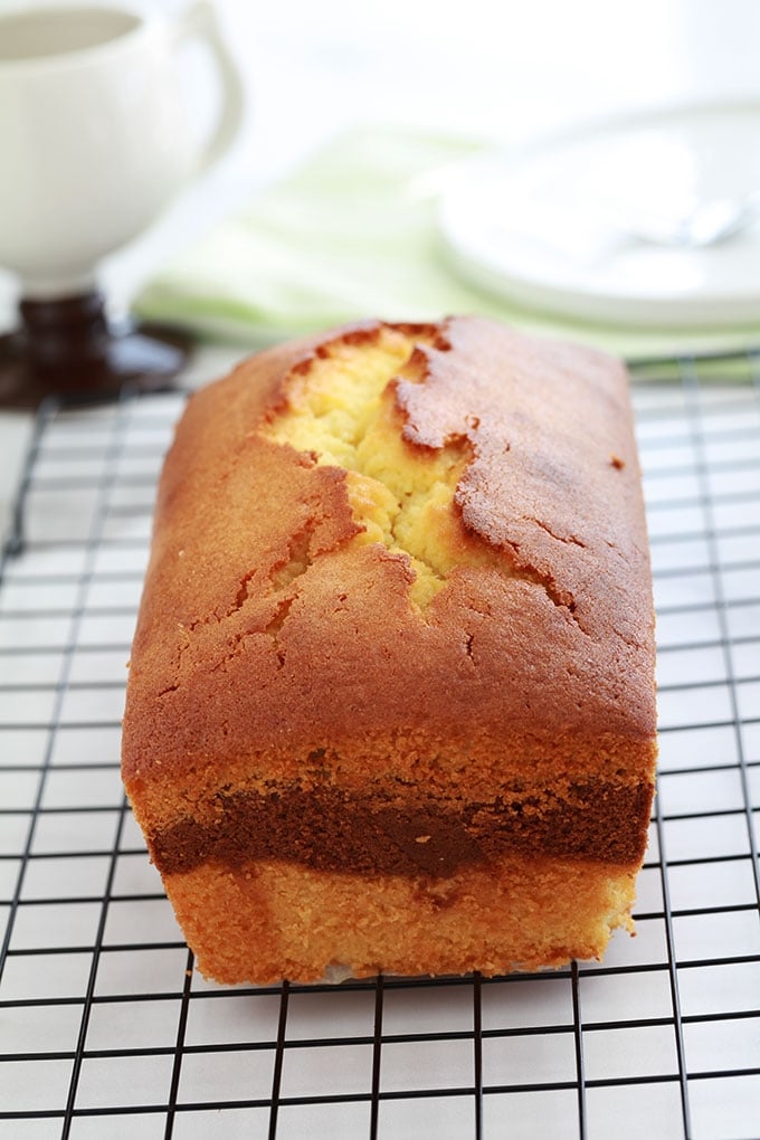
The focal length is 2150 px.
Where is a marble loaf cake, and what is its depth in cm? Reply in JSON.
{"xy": [397, 659], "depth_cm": 39.6}
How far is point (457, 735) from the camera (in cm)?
39.1
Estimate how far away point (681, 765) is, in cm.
46.4
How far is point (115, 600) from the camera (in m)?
0.54
